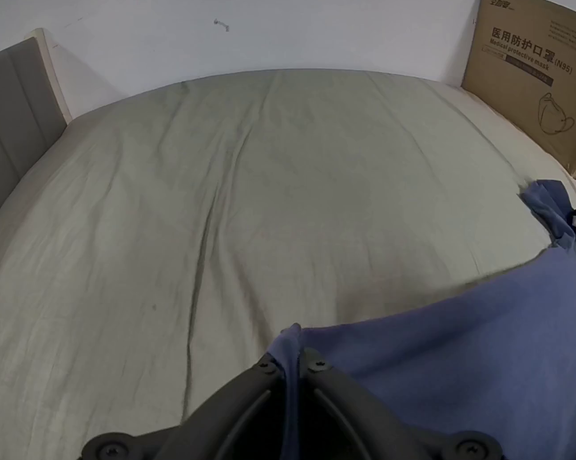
between the spot at pixel (74, 164) and the spot at pixel (218, 231) which is further from camera
Answer in a sentence.
Checking the spot at pixel (74, 164) against the spot at pixel (218, 231), the farther from the camera turns out to be the spot at pixel (74, 164).
What's the as-the-crow-flies distance from the spot at pixel (74, 164) to the spot at pixel (343, 357), in mm? Answer in a sentence.
From the spot at pixel (74, 164) to the spot at pixel (343, 357) it is 544 mm.
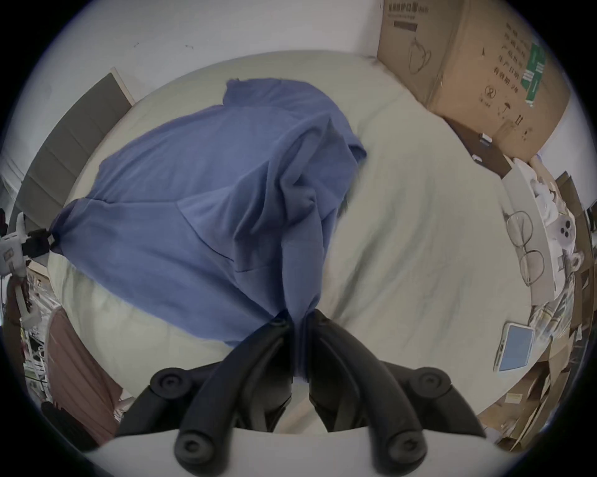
between the spot at pixel (170, 271) and the spot at pixel (428, 144) which is further from camera
Answer in a sentence.
Checking the spot at pixel (170, 271) against the spot at pixel (428, 144), the farther from the camera turns out to be the spot at pixel (428, 144).
What's the as-the-crow-flies distance from the spot at pixel (428, 144) to the spot at pixel (181, 342), in mm? Answer in a sentence.
From the spot at pixel (428, 144) to the spot at pixel (181, 342) it is 427 mm.
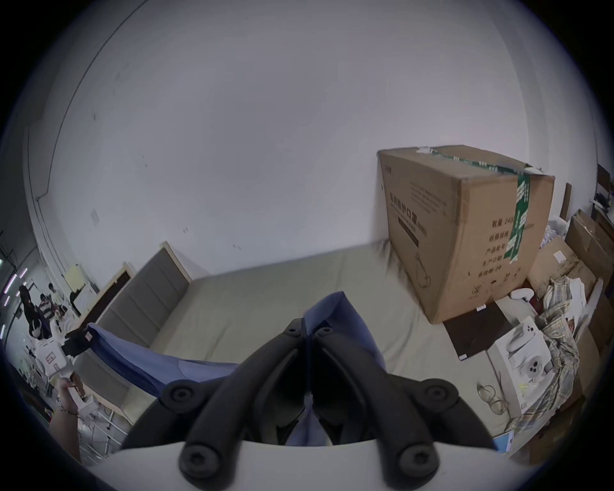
between the spot at pixel (188, 339) and the spot at pixel (367, 92) which is further from camera
Answer in a sentence.
Checking the spot at pixel (188, 339) against the spot at pixel (367, 92), the farther from the camera turns out to be the spot at pixel (188, 339).
What's the as-the-crow-flies distance from the spot at pixel (302, 278) to the spot at pixel (210, 186), in mm? Answer in a sentence.
From the spot at pixel (302, 278) to the spot at pixel (210, 186) it is 728 mm.
